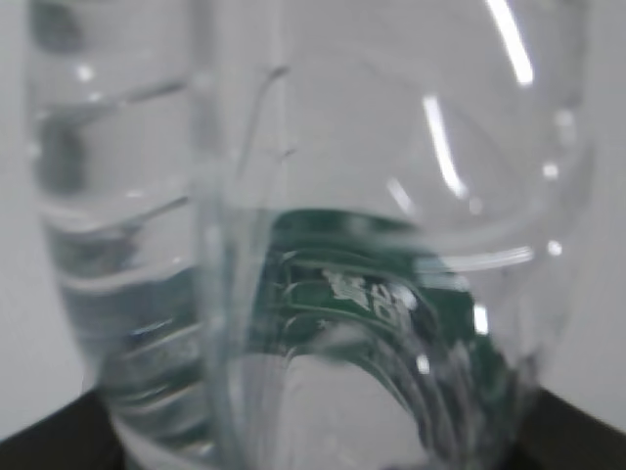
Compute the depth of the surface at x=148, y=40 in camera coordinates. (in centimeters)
Roughly 32.9 cm from the viewpoint.
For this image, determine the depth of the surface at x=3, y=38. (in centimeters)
It's about 30.7 cm away.
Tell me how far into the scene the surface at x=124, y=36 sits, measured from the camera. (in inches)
Maybe 12.9 in.
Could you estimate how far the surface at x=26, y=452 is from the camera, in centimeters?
Estimated at 6.1 cm.
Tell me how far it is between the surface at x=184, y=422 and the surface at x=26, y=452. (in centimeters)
Estimated: 3.4 cm.
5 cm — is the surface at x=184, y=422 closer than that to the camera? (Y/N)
N
